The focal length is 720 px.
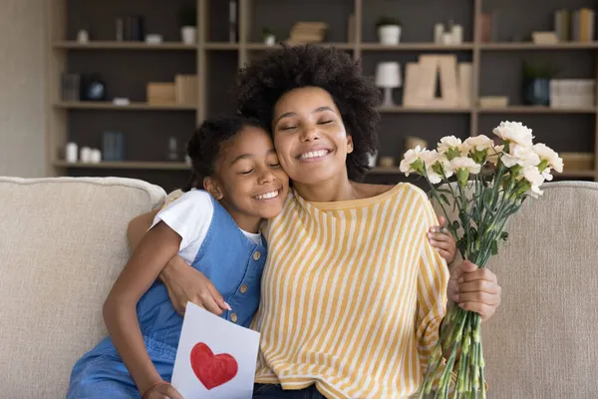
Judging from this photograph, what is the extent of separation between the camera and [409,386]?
148 cm

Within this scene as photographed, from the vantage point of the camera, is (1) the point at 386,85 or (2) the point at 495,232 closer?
(2) the point at 495,232

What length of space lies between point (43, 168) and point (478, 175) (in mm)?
4470

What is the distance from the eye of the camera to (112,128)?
5.55 m

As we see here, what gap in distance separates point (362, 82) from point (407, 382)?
2.32 ft

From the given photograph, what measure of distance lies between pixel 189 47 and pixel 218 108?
550 mm

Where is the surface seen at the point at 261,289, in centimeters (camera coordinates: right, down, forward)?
(-8, 20, 161)

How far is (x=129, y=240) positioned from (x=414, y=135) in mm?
3841

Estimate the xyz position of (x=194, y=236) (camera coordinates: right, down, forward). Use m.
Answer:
(-0.23, 0.08, 1.56)

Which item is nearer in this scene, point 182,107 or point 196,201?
point 196,201

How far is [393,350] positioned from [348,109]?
23.2 inches

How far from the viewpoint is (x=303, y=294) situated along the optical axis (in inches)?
60.0

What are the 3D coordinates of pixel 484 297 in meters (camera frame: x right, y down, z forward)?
(0.33, 0.17, 1.27)

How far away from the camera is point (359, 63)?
1785 millimetres

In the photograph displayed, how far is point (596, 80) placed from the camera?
4930 millimetres

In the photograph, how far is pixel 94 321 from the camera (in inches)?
67.4

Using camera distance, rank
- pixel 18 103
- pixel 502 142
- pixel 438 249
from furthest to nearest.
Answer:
pixel 18 103, pixel 438 249, pixel 502 142

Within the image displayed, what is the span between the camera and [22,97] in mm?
4898

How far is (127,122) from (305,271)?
4284 mm

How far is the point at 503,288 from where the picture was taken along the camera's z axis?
1588mm

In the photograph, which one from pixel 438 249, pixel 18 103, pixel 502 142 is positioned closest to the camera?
pixel 502 142

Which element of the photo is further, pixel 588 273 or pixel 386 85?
pixel 386 85

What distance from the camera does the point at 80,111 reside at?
556 cm
